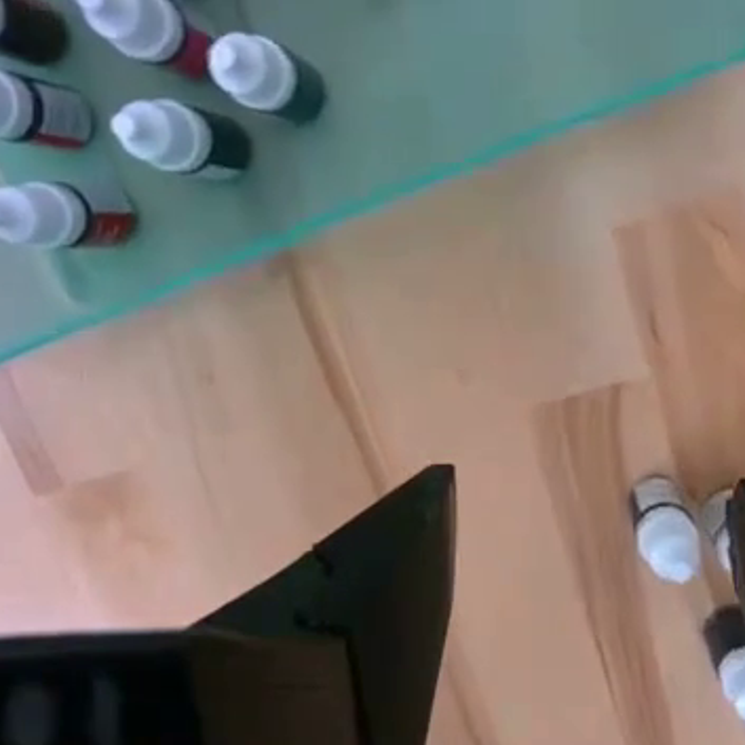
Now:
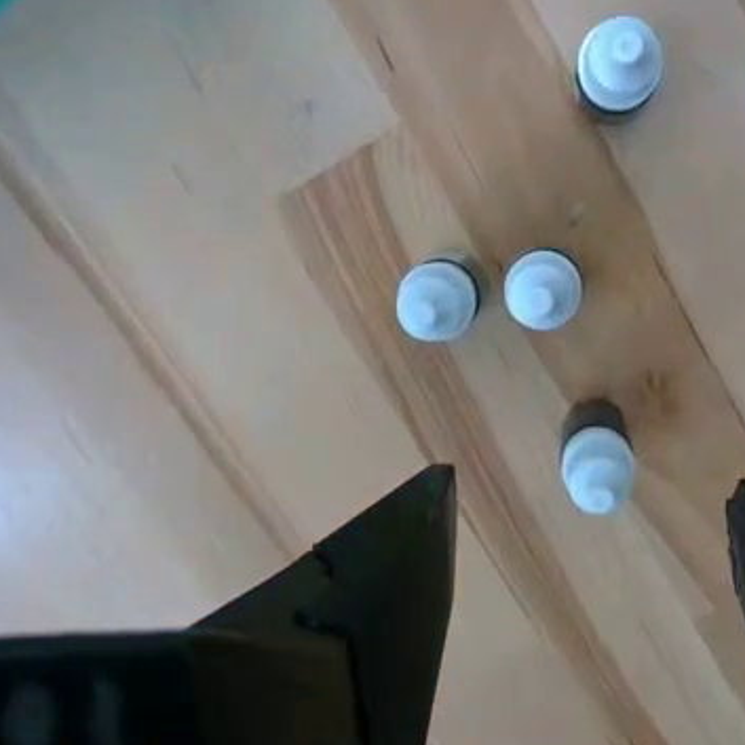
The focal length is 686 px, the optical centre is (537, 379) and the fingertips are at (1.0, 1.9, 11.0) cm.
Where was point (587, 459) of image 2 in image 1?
out of view
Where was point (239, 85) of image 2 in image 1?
[532, 316]
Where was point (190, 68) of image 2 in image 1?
[497, 295]
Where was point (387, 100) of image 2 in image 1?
[644, 357]
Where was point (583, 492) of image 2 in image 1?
out of view
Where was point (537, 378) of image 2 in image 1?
[695, 581]
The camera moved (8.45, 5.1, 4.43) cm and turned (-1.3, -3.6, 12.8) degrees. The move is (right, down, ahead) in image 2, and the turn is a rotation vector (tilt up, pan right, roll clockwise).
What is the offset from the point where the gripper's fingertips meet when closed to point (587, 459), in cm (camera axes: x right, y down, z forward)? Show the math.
In image 1: out of view, so can't triangulate
Depth ~ 15.7 cm
Right of the camera = (x - centre x) * depth / focal length = (587 - 537) * 15.7 / 686 = 1.1 cm
Down from the camera = (y - centre y) * depth / focal length = (459 - 379) * 15.7 / 686 = 1.8 cm
Offset = (right, down, depth) - fingertips = (1.1, 1.8, 15.7) - (1.0, 1.9, 11.0) = (0.1, -0.1, 4.7) cm
Between the fingers? no
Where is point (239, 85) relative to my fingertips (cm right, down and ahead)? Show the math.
In image 1: (532, 316)
Lens distortion: small
Without the rotation = (532, 316) rotated by (1.3, 3.6, -12.8) degrees = (559, 298)
Disparity in x = 559 - 239 = 320 px
Pixels from centre = 559 - 537 = 22 px
Depth = (focal length * move right - pixels from centre * move ahead) / disparity = (686 * 8.45 - 22 * 4.43) / 320 = (5796.7 - 97.46) / 320 = 5699.24 / 320 = 17.8 cm
Right of the camera = (x - centre x) * depth / focal length = (239 - 537) * 17.8 / 686 = -7.7 cm
Down from the camera = (y - centre y) * depth / focal length = (85 - 379) * 17.8 / 686 = -7.6 cm
Offset = (right, down, depth) - fingertips = (-7.7, -7.6, 17.8) - (1.0, 1.9, 11.0) = (-8.7, -9.5, 6.8) cm
Between the fingers? no
